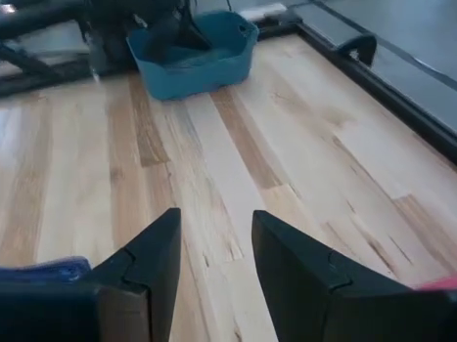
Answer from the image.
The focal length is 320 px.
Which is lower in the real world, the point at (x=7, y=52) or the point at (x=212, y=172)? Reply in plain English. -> The point at (x=212, y=172) is lower.
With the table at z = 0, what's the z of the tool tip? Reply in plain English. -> The tips are 7.8 inches up.
